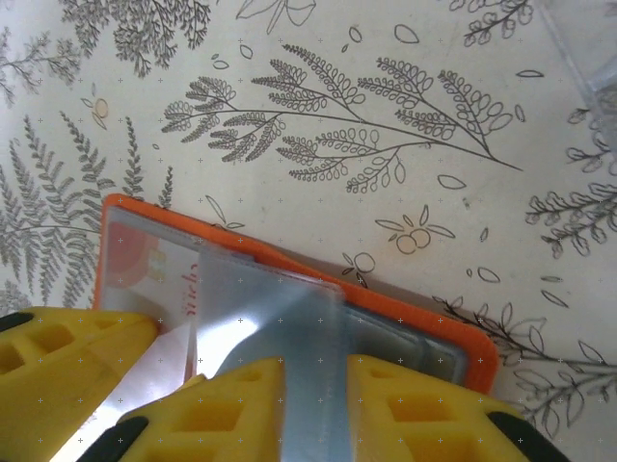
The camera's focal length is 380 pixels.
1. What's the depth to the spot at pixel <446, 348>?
About 3.4 in.
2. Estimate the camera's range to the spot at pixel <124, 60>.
About 5.4 in.
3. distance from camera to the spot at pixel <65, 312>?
About 4.9 in.
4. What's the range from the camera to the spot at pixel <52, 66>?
About 6.2 in.
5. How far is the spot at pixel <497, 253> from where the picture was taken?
About 3.4 in.
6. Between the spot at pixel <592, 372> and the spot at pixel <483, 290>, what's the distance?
About 1.1 in.
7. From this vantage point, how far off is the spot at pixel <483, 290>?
About 3.5 in.
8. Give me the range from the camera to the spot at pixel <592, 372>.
About 3.2 in.
